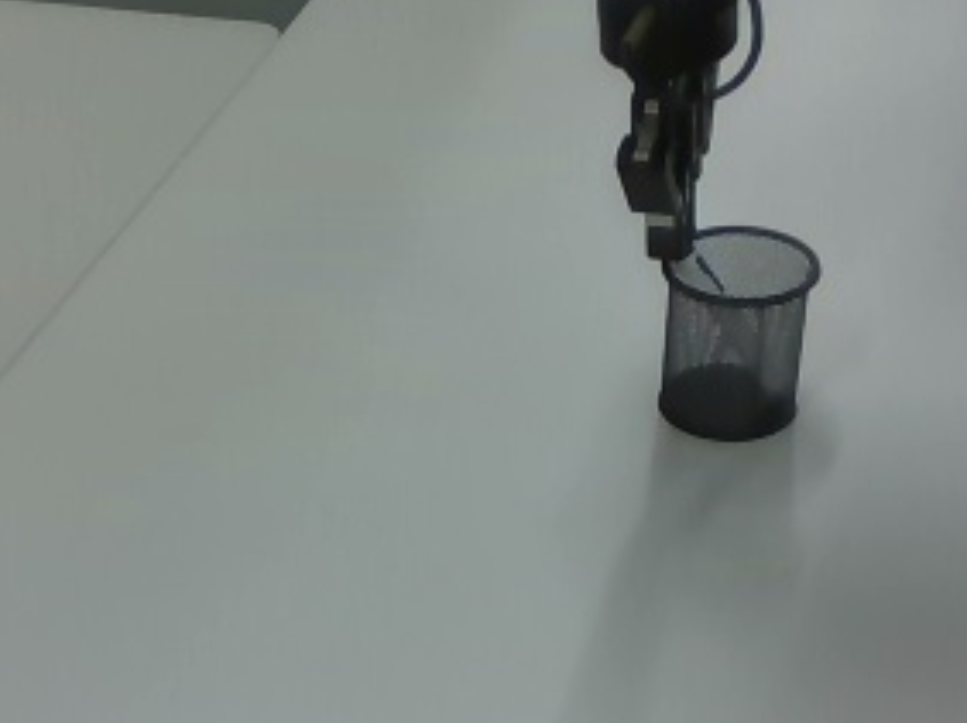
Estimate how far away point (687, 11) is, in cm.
109.5
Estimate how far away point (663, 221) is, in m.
1.20
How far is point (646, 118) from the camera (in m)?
1.13
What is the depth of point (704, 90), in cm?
116.2
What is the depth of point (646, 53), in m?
1.11
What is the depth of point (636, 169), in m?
1.13
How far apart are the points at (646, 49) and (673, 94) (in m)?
0.03
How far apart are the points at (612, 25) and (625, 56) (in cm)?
1.8
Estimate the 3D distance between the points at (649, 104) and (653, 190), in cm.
4.6
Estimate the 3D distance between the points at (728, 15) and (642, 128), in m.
0.07
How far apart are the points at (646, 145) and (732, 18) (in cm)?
8.0
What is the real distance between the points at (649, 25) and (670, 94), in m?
0.04
